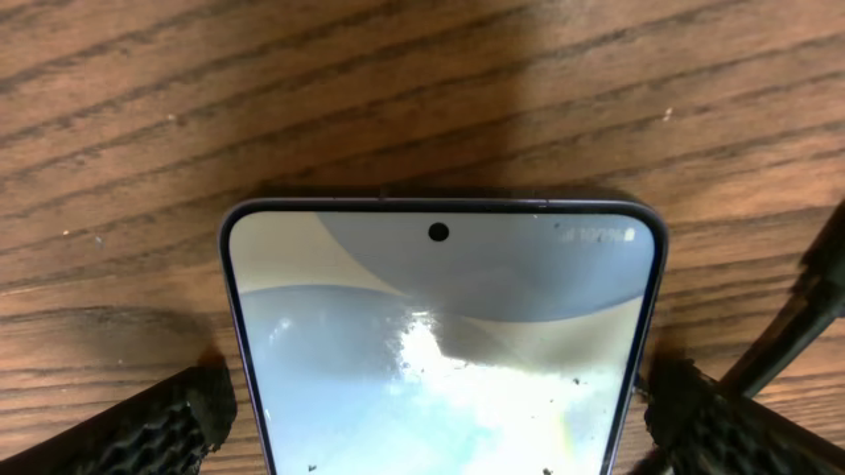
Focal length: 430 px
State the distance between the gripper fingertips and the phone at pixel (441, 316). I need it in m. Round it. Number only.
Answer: 0.03
